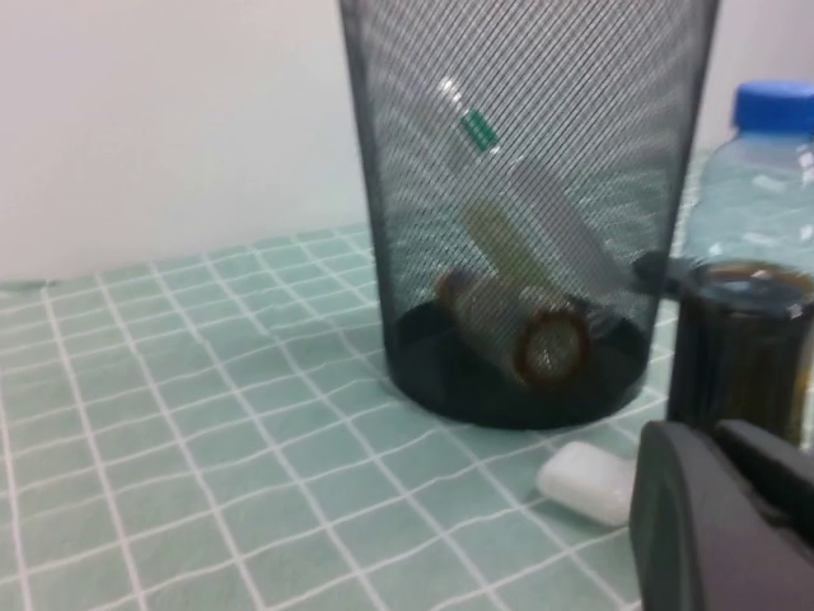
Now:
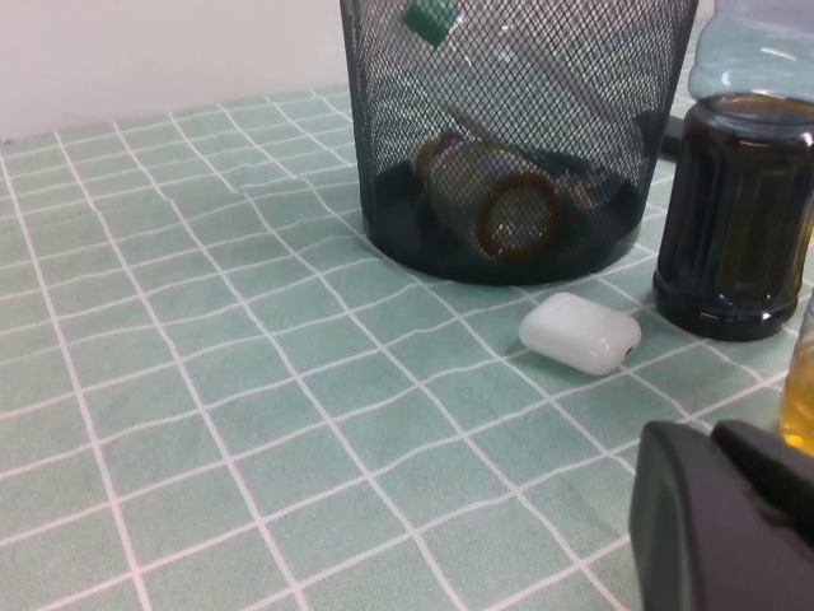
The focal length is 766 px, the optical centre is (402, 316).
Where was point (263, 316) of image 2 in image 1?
[294, 462]
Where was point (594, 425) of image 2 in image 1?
[611, 578]
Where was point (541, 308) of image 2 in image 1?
[556, 458]
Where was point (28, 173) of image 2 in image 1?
[73, 316]
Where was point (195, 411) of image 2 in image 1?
[231, 561]
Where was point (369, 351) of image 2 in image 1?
[394, 499]
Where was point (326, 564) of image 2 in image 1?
out of view
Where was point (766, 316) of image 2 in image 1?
hidden
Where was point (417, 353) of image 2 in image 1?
[440, 501]
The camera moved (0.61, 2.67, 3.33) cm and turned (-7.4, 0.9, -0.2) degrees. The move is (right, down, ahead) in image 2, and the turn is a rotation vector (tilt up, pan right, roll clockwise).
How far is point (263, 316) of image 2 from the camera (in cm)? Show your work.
Same point in image 1: (294, 462)
Lens distortion: small
Without the rotation = (294, 462) rotated by (7.4, -0.9, 0.2) degrees = (283, 361)
Shift in y = 361 − 316 = 45 px
Pixels from centre = 361 − 316 = 45 px
Depth = (focal length × move down − pixels from centre × move ahead) ÷ shift = (766 × 2.67 − 45 × 3.33) ÷ 45 = (2045.22 − 149.85) ÷ 45 = 1895.37 ÷ 45 = 42.1 cm
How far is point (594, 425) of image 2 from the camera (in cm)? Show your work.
Same point in image 1: (611, 578)
Lens distortion: small
Without the rotation = (611, 578) rotated by (7.4, -0.9, 0.2) degrees = (590, 471)
Shift in y = 471 − 425 = 46 px
Pixels from centre = 471 − 316 = 155 px
Depth = (focal length × move down − pixels from centre × move ahead) ÷ shift = (766 × 2.67 − 155 × 3.33) ÷ 46 = (2045.22 − 516.15) ÷ 46 = 1529.07 ÷ 46 = 33.2 cm
